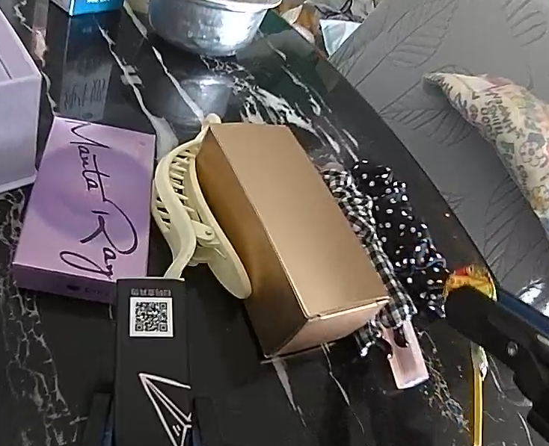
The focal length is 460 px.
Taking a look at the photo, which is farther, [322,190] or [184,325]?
[322,190]

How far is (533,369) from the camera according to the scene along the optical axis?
0.439 ft

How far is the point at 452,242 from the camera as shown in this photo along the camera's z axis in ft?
1.015

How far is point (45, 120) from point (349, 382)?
0.199 meters

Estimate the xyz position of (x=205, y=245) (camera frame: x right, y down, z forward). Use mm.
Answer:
(-28, 9, 185)

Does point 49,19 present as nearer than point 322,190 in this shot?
No

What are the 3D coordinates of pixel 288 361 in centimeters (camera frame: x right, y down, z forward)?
(0.7, 5.8, 18.9)

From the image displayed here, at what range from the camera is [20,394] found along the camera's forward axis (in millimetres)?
130

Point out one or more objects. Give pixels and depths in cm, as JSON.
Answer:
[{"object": "purple box", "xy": [90, 211], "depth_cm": 17.1}, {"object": "gold cardboard box", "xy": [288, 234], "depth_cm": 18.0}, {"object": "metal bowl", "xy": [209, 2], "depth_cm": 26.9}]

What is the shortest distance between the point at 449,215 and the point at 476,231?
161mm

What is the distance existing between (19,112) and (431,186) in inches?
11.44

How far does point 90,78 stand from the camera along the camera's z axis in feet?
0.827

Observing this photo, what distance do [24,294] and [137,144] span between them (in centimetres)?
8.9

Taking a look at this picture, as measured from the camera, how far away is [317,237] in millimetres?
185

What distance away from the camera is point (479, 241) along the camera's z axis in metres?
0.463

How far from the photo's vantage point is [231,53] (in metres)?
0.315

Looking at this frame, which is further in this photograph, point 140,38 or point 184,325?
point 140,38

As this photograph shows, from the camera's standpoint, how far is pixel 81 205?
0.559ft
